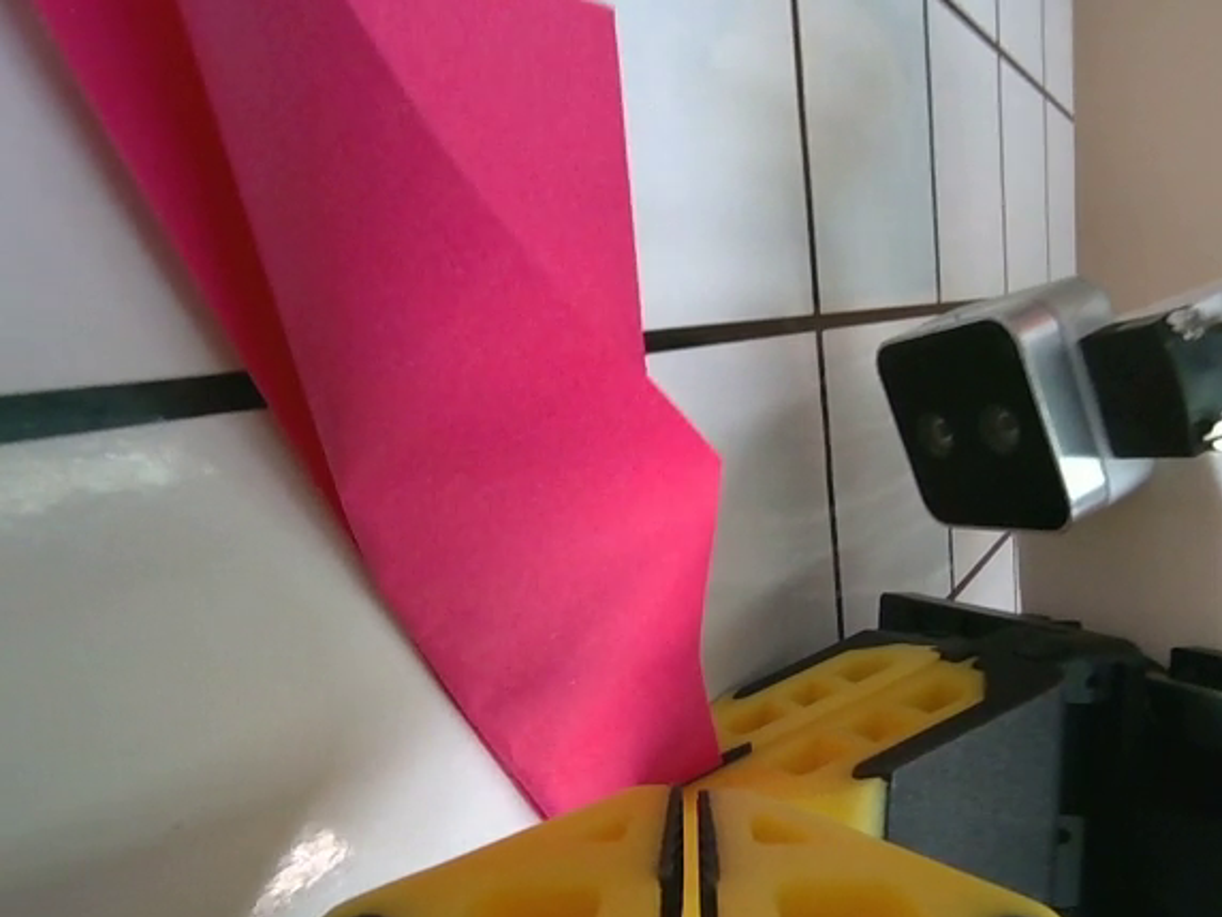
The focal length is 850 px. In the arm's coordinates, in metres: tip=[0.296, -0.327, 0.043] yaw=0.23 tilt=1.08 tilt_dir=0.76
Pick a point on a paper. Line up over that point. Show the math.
Paper: pixel (490, 383)
Where the gripper would land: (471, 776)
Error right in the picture ≈ -0.004 m
Error up in the picture ≈ 0.051 m
Picture right, in the arm's axes = (cos(yaw), sin(yaw)) = (cos(0.23), sin(0.23)) = (0.974, 0.228)
Picture up, in the arm's axes = (-sin(yaw), cos(yaw)) = (-0.228, 0.974)
Move = error right · picture right + error up · picture up = -0.004 · (0.974, 0.228) + 0.051 · (-0.228, 0.974) = (-0.016, 0.049) m
Target = tip + move = (0.296, -0.327) + (-0.016, 0.049) = (0.280, -0.278) m
Length of the move = √((-0.016)² + 0.049²) = 0.052 m
Already lined up (within 0.02 m)? 0.052 ≥ 0.02, so no
